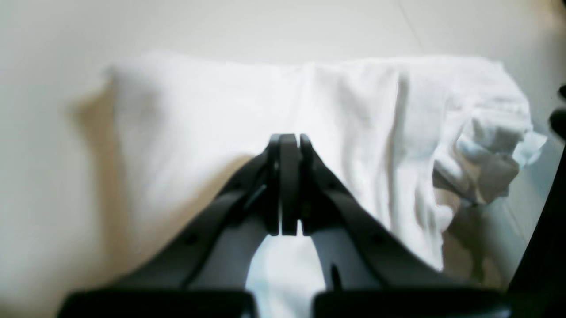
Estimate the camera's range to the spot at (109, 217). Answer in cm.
12.9 cm
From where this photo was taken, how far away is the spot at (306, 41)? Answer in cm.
19.7 cm
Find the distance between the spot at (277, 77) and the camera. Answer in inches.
7.0 in
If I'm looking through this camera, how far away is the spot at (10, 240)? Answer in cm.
11.2 cm
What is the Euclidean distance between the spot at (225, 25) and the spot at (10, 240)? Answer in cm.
17.1 cm
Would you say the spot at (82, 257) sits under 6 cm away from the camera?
No
